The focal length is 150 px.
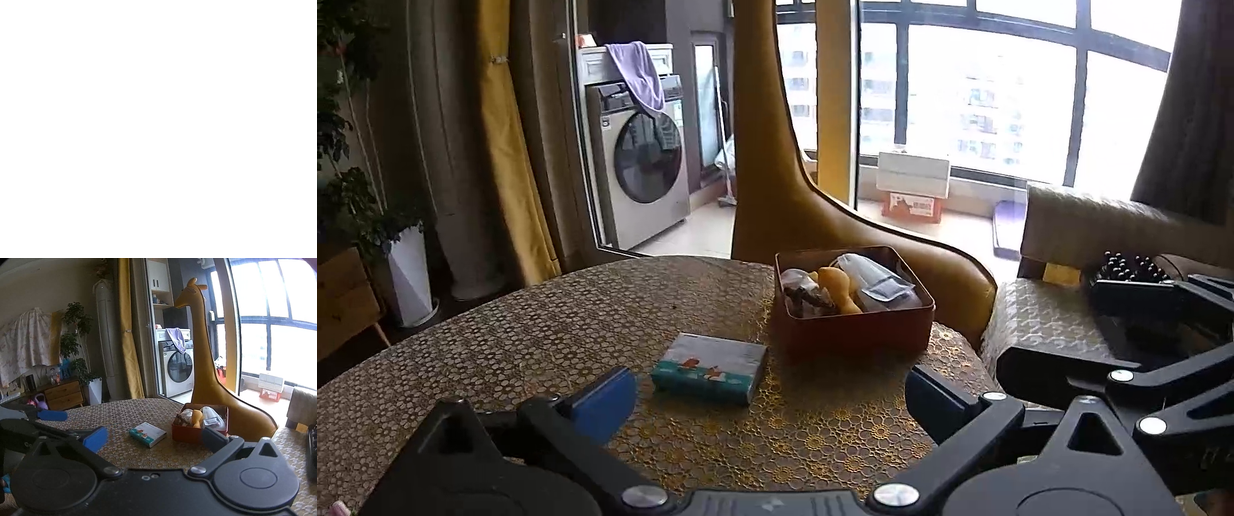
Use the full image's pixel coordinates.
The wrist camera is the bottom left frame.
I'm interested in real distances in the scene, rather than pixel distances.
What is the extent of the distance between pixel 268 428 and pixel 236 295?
875 mm

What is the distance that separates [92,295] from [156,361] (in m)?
1.396

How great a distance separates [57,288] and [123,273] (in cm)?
102.8

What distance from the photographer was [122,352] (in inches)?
67.86

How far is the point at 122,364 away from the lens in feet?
5.993

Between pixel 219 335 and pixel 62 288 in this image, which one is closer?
pixel 62 288

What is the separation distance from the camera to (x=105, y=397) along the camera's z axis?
2.089 meters

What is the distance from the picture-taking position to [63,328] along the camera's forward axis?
1576 millimetres

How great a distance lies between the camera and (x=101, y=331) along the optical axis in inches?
67.49

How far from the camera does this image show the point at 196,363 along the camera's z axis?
36.05 inches

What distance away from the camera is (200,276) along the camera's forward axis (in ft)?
6.623

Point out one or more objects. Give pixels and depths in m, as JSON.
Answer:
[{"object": "washing machine", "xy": [178, 369], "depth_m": 2.098}, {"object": "red box", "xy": [184, 436], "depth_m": 0.439}]

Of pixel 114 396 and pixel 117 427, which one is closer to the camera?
pixel 117 427

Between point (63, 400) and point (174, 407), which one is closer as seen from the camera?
point (174, 407)

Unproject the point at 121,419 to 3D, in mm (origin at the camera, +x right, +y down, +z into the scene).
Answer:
(-150, 117, 633)

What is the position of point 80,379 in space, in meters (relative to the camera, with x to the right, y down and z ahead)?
(-0.972, -0.188, 1.727)

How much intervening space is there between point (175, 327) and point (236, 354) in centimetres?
168.3

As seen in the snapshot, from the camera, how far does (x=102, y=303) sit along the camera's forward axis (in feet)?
5.131
